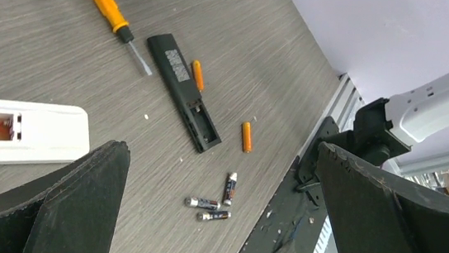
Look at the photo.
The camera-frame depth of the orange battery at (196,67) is 42.7 cm.
